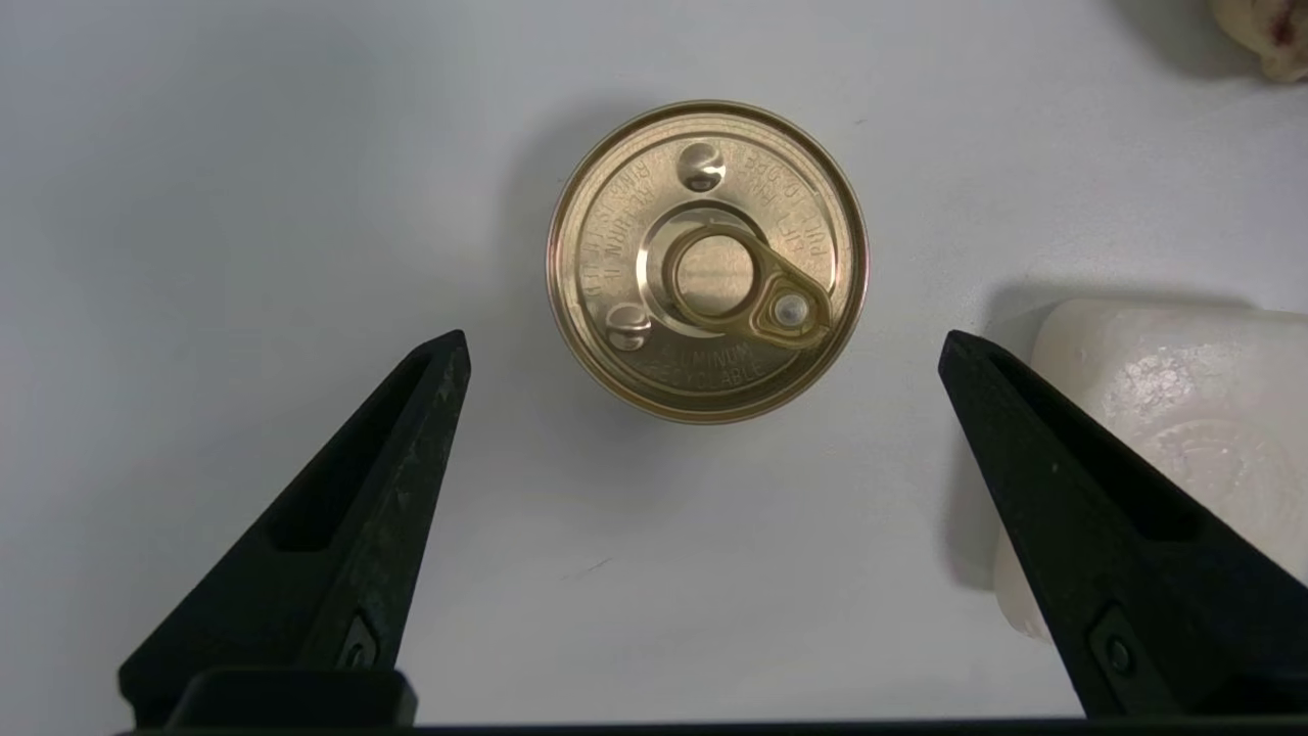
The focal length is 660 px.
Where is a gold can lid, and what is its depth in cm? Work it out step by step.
Position in the image: (706, 262)
Edges: (593, 376), (821, 148)
Apparent span = sqrt((821 - 593)**2 + (376 - 148)**2) = 322 px
Real span ~ 6.6 cm
Distance = focal length * real span / apparent span = 660 * 6.6 / 322 = 13.5 cm
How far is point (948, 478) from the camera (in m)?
0.180
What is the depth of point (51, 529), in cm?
21.4
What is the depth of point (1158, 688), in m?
0.070
